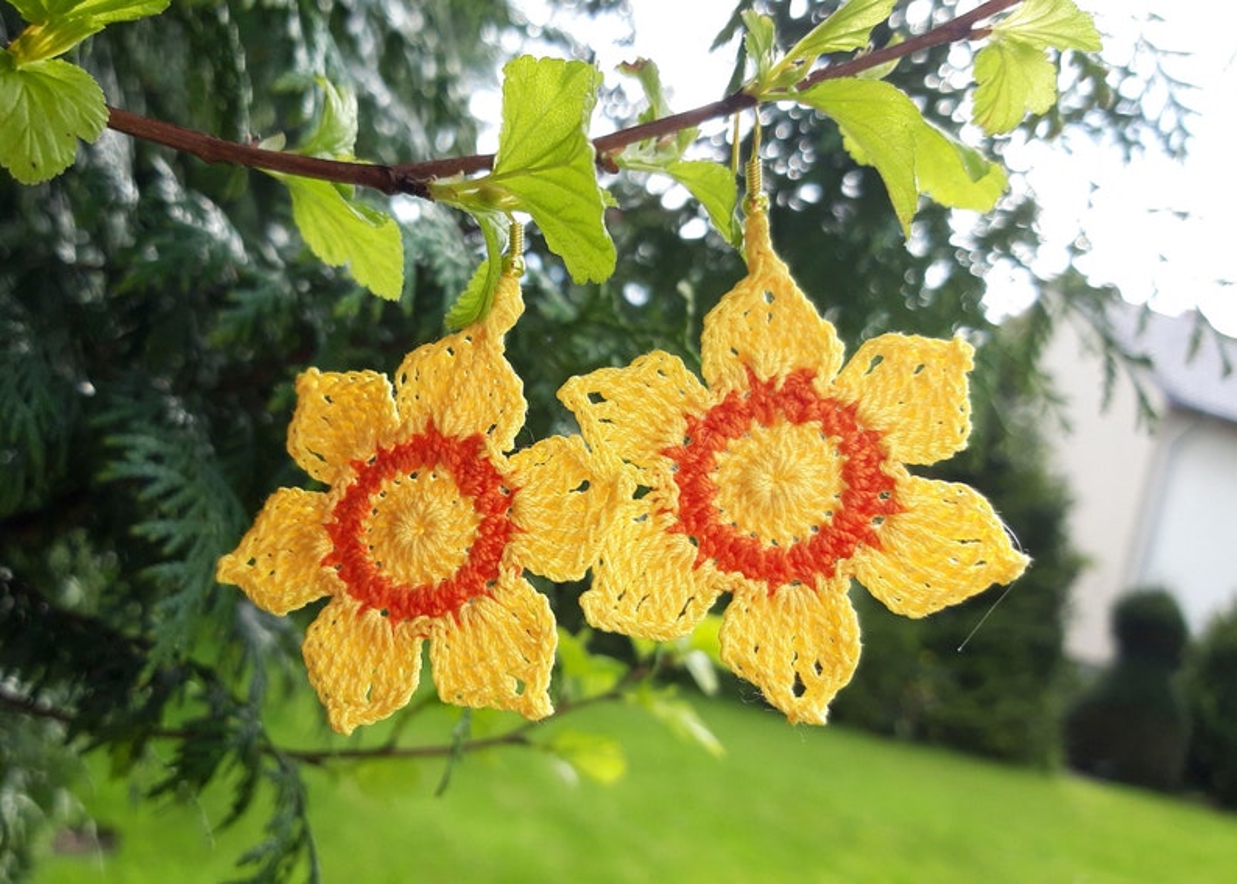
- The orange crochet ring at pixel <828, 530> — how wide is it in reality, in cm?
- ~3.2 cm
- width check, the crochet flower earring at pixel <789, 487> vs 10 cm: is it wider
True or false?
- False
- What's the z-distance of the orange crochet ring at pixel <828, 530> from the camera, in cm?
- ~24.5 cm
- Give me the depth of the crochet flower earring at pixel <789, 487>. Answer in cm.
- ~24.5 cm
